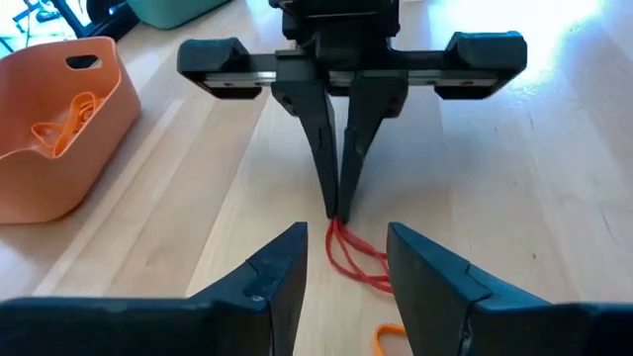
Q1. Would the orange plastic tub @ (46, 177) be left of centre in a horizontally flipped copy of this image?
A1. No.

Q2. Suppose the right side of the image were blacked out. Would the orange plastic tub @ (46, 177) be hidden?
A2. No.

